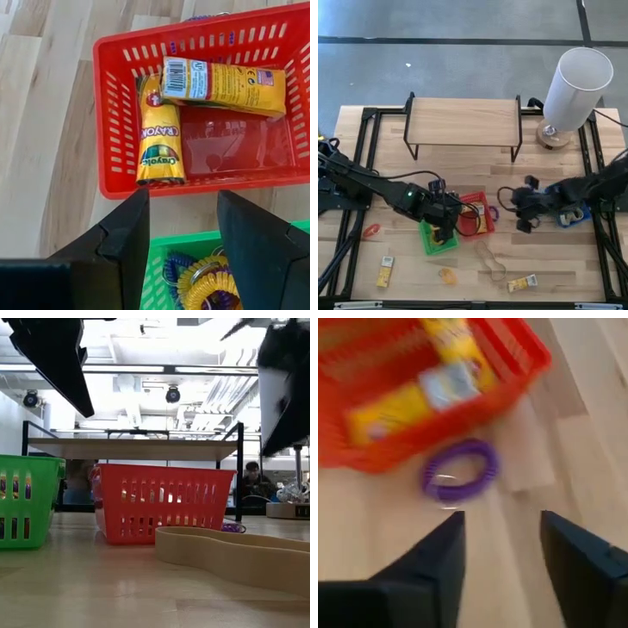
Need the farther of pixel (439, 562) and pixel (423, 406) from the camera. pixel (423, 406)
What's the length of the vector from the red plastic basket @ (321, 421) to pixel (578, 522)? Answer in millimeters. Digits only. 183
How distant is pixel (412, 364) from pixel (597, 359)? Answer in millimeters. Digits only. 163
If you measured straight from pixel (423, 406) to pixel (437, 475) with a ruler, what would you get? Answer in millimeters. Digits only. 50
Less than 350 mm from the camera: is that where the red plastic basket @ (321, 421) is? yep
